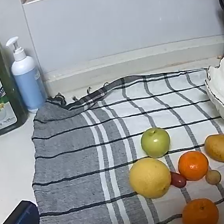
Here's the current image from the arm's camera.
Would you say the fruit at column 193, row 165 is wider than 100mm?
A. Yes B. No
B
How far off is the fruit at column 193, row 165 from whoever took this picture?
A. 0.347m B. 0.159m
A
